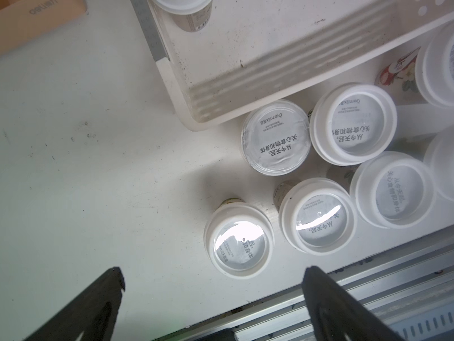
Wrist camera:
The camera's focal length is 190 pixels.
> How far from the tips of my gripper is the yogurt cup at pixel (239, 233)?
Approx. 9.1 cm.
> In the gripper's frame of reference, is the white basket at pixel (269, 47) up or down from the jaws' axis, and how much?
Up: 10.5 cm.
> Identify whether the white basket is left or right of the gripper in the image.
Right.
> fingertips to the white basket, forward component along the tool axis only?
Approx. 20.7 cm.
